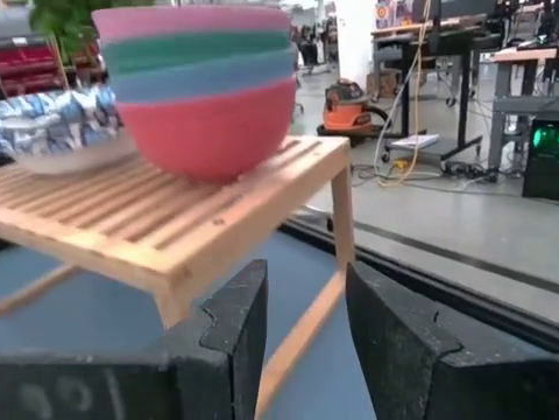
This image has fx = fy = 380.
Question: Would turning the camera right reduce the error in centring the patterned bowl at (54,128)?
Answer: No.

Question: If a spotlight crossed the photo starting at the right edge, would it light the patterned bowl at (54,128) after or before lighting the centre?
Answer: After.

